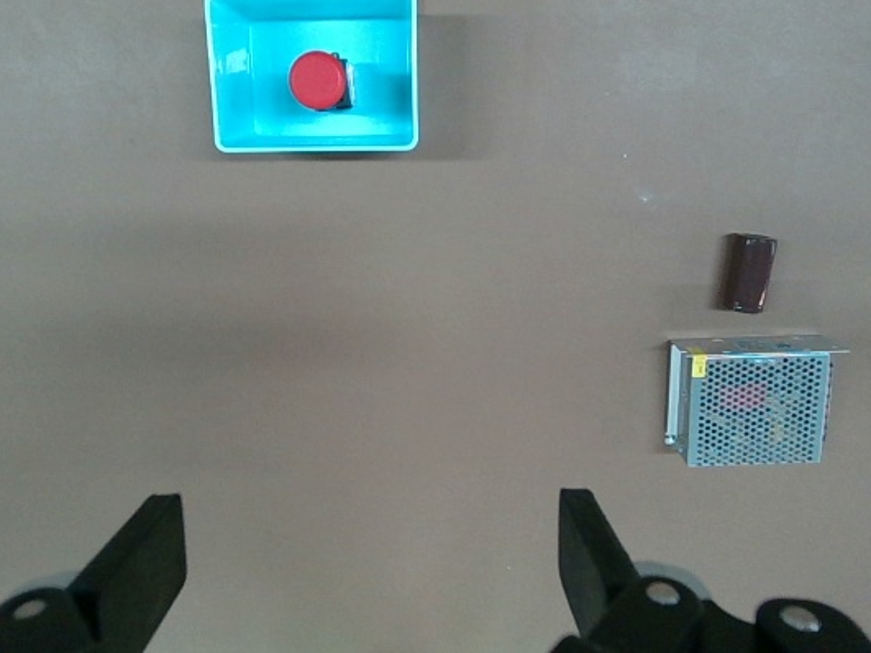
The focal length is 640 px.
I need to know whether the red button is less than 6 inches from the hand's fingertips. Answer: No.
